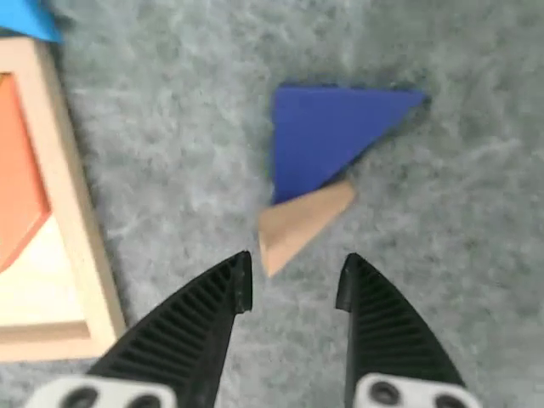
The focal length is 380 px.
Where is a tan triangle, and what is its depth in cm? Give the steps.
Pixel: (303, 223)
Endpoints: (285, 202), (315, 235)
Apparent span = √((315 - 285)² + (235 - 202)²) = 45 px
Real span ≈ 1.6 cm
Distance from the camera = focal length · real span / apparent span = 380 · 1.6 / 45 = 13.5 cm
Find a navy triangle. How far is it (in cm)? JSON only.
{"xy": [328, 132], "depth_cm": 12.8}
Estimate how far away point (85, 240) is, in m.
0.144
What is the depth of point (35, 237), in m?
0.151
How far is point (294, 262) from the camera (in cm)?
15.2
